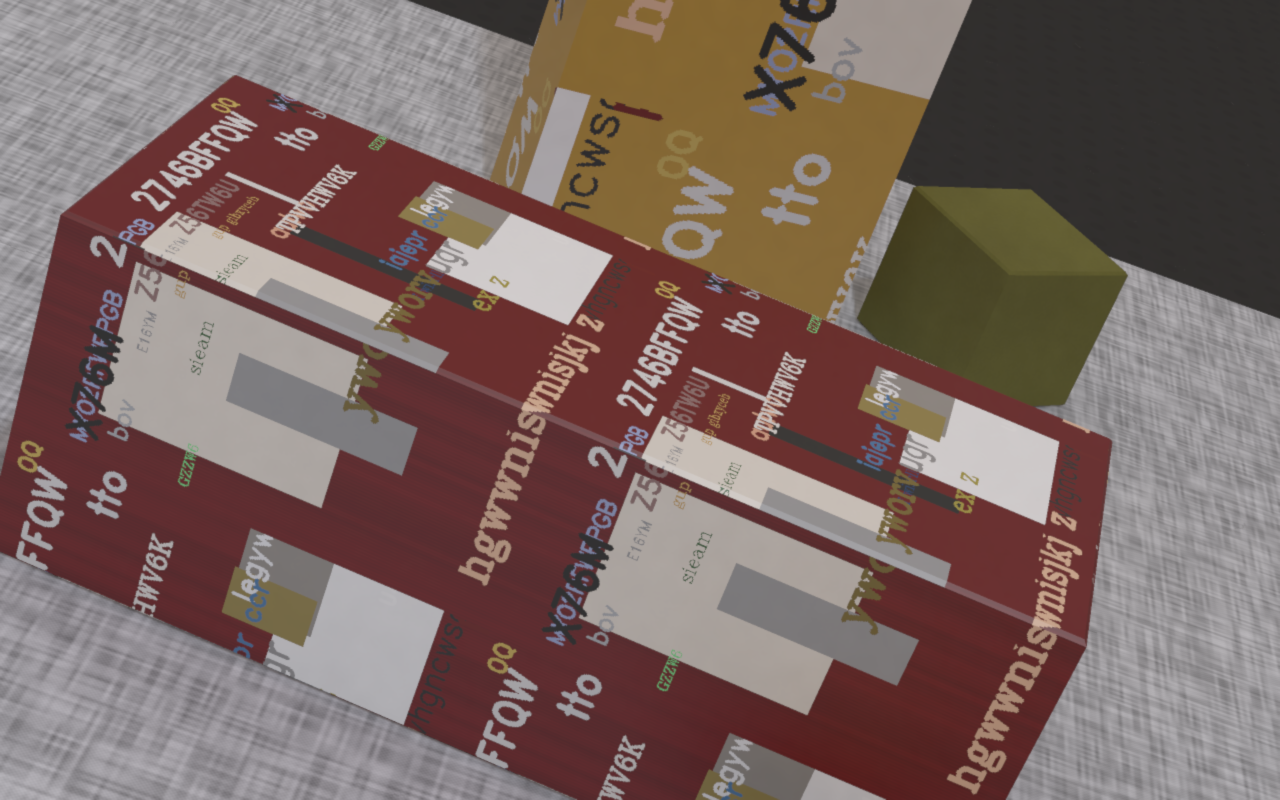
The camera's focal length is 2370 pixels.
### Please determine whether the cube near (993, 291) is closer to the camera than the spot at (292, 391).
No

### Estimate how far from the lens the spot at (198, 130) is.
0.441 meters

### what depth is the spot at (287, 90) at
0.640 meters

